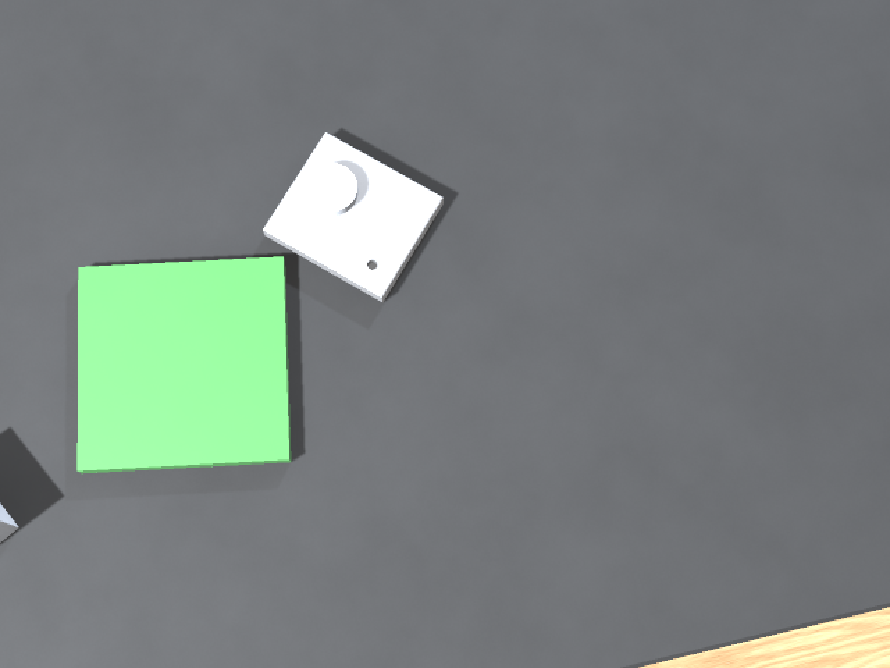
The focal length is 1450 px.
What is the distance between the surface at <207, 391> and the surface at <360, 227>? Approx. 11 cm
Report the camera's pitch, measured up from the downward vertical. Approx. 13 degrees
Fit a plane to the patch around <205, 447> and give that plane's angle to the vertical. Approx. 90 degrees
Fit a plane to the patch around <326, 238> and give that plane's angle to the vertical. Approx. 90 degrees
